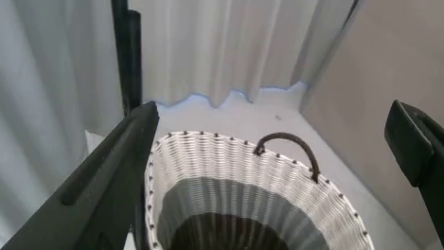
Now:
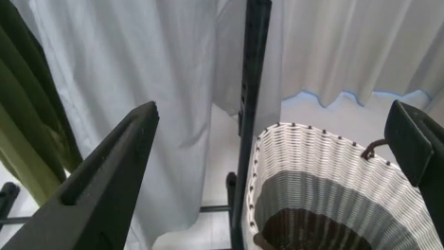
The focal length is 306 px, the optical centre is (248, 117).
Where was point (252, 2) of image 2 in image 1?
[118, 15]
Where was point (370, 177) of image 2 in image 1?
[265, 170]
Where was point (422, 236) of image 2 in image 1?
[315, 213]
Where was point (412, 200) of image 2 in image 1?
[302, 184]
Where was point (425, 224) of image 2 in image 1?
[315, 203]
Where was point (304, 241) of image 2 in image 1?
[214, 242]
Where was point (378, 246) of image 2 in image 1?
[281, 231]
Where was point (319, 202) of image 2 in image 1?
[223, 202]
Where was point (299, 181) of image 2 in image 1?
[200, 186]
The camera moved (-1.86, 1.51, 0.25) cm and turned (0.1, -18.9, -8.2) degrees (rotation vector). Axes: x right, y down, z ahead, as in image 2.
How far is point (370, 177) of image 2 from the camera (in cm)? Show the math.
Same point in image 1: (265, 170)
Lens distortion: small
Without the rotation = (265, 170) rotated by (-0.1, 18.9, 8.2) degrees = (363, 184)
Disparity in x = 363 - 370 = -7 px, too small to triangulate
Depth ≈ 65.7 cm
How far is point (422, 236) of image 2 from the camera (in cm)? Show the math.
Same point in image 1: (315, 213)
Lens distortion: small
Without the rotation = (315, 213) rotated by (-0.1, 18.9, 8.2) degrees = (416, 244)
Disparity in y = 244 - 236 = 8 px, too small to triangulate
Depth ≈ 63.3 cm
